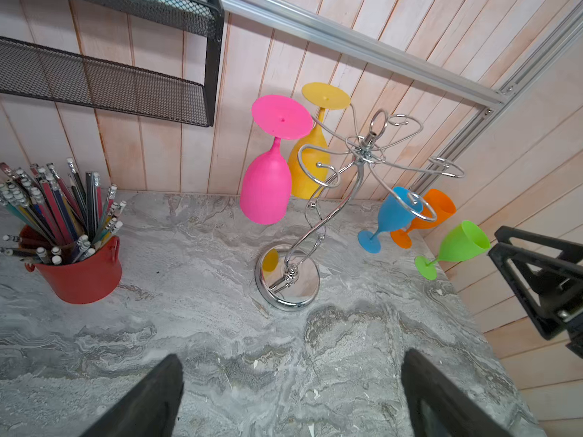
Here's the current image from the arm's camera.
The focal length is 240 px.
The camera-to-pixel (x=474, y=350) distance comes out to 60 centimetres.
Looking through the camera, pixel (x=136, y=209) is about 52 centimetres away.
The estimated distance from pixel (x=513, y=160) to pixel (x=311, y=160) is 60 centimetres.
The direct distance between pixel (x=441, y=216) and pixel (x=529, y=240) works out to 37 centimetres.
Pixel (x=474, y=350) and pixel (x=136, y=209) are 85 centimetres apart.
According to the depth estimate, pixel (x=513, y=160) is 65 centimetres from the camera.
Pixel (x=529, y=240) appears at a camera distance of 28 centimetres.
